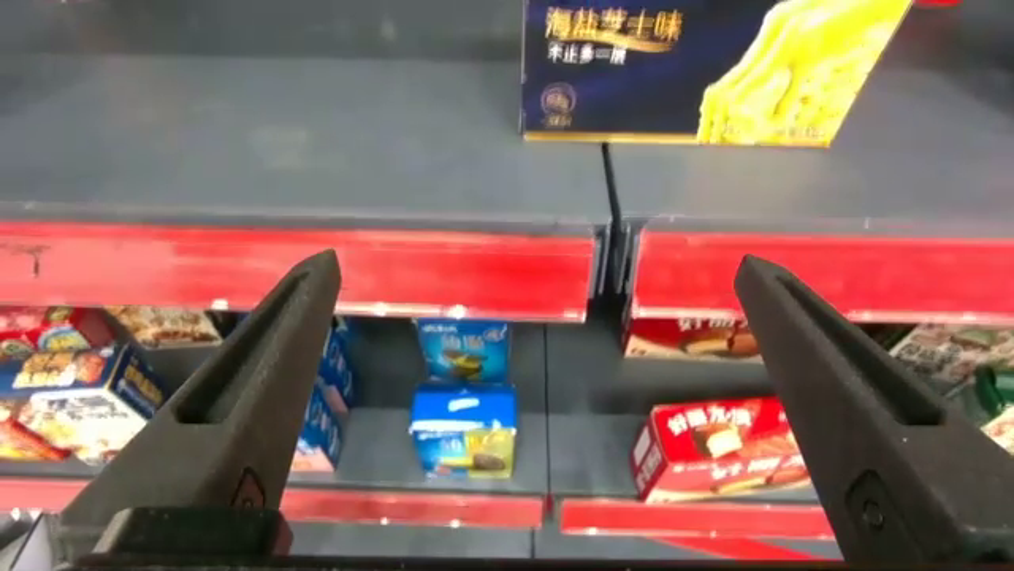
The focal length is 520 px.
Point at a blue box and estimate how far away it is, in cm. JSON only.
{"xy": [463, 429], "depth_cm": 46.8}
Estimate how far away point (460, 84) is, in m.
0.305
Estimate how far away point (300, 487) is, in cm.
54.6
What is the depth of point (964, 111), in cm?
28.5
